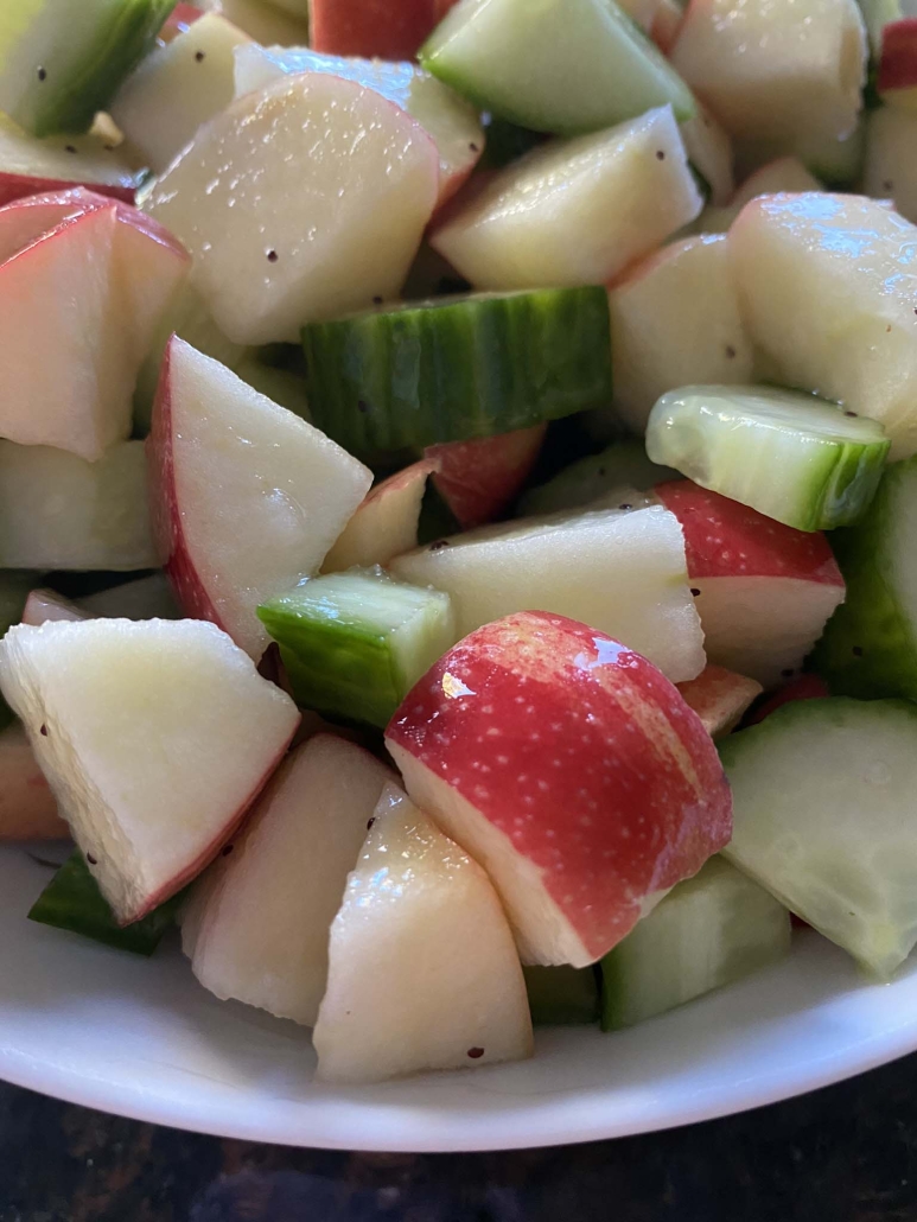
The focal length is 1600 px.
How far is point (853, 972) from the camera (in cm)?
15.3
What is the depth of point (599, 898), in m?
0.140
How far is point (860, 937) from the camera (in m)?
0.152
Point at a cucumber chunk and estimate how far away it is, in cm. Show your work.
Location: (459, 367)
Edge pixels: (307, 392), (610, 344)
Span in the image = √((610 − 307)² + (392 − 344)²) = 307 px
Physical span ≈ 3.4 cm
Distance from the camera = focal length × physical span / span in the image = 1600 × 3.4 / 307 = 17.7 cm
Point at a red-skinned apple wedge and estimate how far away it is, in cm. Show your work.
Location: (562, 777)
Edge pixels: (457, 645), (658, 899)
Span in the image = √((658 − 457)² + (899 − 645)²) = 324 px
Physical span ≈ 2.9 cm
Distance from the camera = focal length × physical span / span in the image = 1600 × 2.9 / 324 = 14.3 cm
